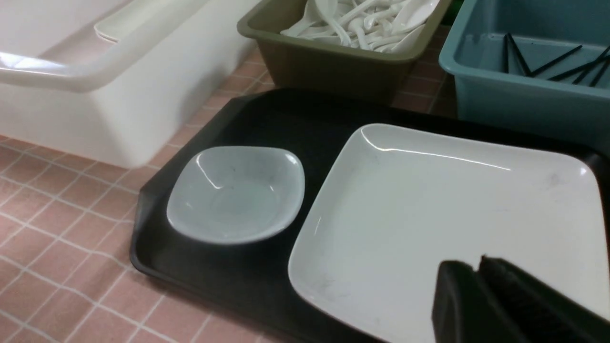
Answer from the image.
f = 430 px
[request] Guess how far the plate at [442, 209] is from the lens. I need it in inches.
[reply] Estimated at 16.3 inches.
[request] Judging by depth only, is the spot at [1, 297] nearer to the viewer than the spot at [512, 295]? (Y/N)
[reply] N
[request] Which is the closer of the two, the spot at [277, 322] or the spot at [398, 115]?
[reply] The spot at [277, 322] is closest.
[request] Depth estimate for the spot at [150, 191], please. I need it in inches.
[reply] Roughly 16.4 inches from the viewpoint.
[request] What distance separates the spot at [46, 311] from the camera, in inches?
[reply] Around 14.5 inches.
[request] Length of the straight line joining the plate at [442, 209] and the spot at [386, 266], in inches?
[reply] Around 3.4 inches, point to point.
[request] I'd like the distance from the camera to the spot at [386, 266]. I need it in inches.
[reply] That's 14.8 inches.
